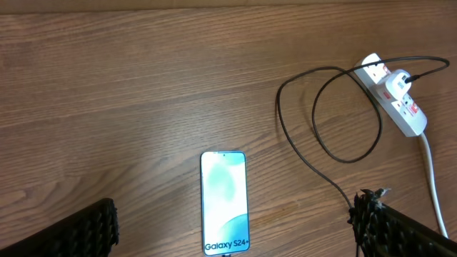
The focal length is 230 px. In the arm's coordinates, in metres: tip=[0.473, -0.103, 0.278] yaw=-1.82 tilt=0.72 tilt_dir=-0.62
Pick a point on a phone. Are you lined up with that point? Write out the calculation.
Phone: at (224, 185)
Where the gripper would land, going straight down: (172, 186)
Error right in the image: about 0.081 m
Error up in the image: about 0.002 m
Image right, in the arm's axes = (cos(yaw), sin(yaw)) = (cos(-1.82), sin(-1.82)) = (-0.247, -0.969)
Image up, in the arm's axes = (-sin(yaw), cos(yaw)) = (0.969, -0.247)
Move = error right * image right + error up * image up = 0.081 * (-0.247, -0.969) + 0.002 * (0.969, -0.247) = (-0.018, -0.079) m
Target = tip + move = (0.473, -0.103) + (-0.018, -0.079) = (0.455, -0.182) m
Length of the move = sqrt((-0.018)^2 + (-0.079)^2) = 0.081 m
Lined up (within 0.02 m)? 0.081 >= 0.02, so no
